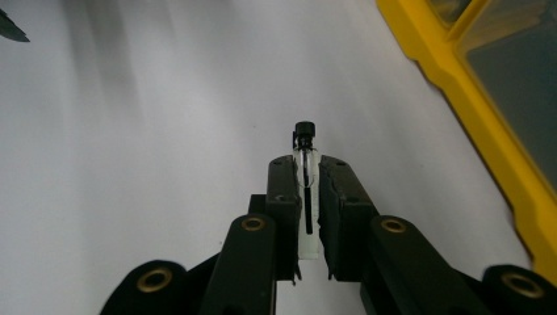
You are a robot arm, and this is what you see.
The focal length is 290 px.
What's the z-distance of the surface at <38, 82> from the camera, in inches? 7.9 inches
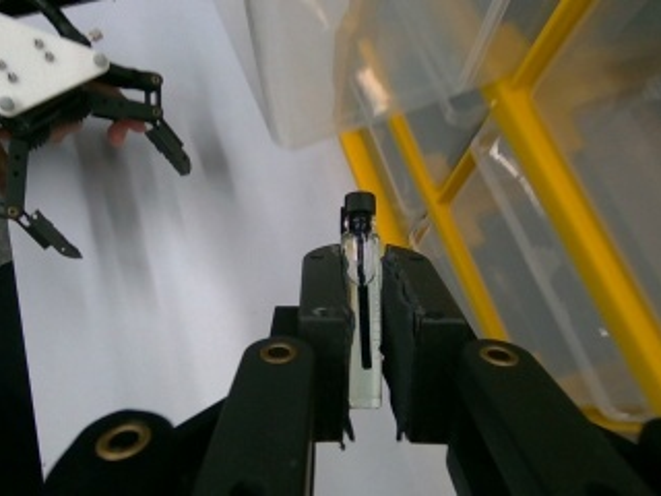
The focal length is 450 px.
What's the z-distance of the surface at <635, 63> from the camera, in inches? 5.1 inches
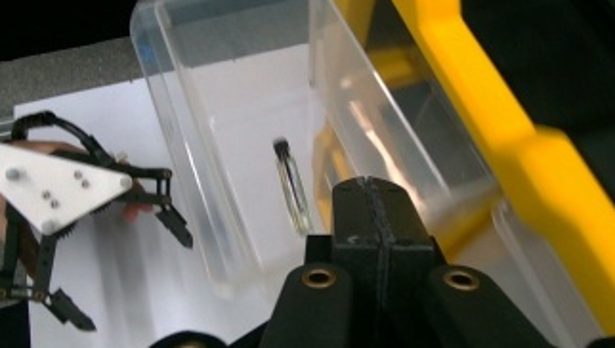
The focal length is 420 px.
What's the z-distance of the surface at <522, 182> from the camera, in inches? 4.6 inches
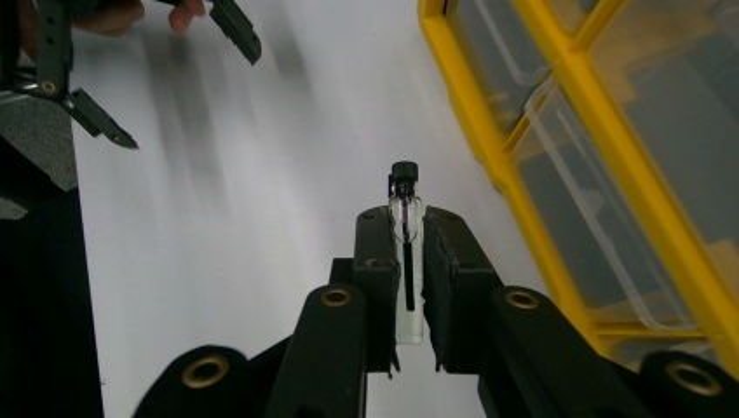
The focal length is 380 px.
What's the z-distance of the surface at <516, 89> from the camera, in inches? 8.6 inches
